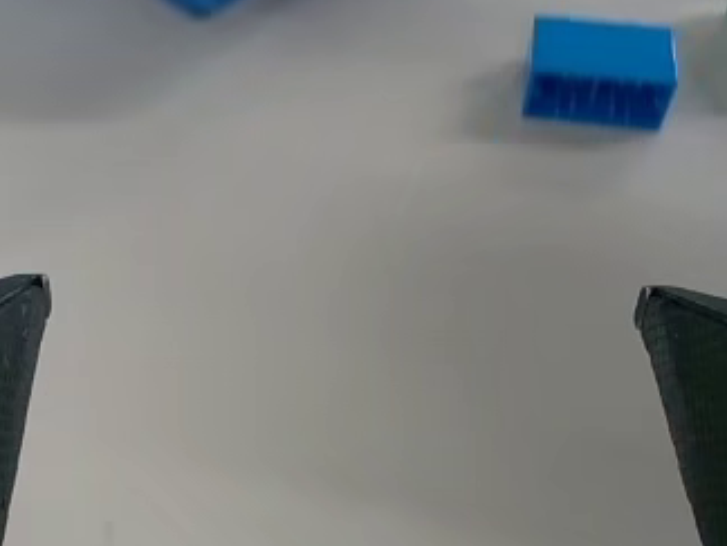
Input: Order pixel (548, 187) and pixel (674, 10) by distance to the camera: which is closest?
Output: Pixel (548, 187).
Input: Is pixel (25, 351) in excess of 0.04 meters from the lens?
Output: Yes.
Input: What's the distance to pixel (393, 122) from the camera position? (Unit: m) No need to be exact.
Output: 0.20 meters.
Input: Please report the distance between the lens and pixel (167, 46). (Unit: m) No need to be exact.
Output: 0.22 meters.
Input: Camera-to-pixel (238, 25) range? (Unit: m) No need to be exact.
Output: 0.23 meters.
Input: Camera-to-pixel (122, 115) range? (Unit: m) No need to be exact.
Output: 0.21 meters.
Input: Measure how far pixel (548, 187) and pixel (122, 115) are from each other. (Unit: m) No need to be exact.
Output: 0.10 meters.
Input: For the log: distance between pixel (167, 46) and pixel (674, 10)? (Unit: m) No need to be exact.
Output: 0.13 meters.
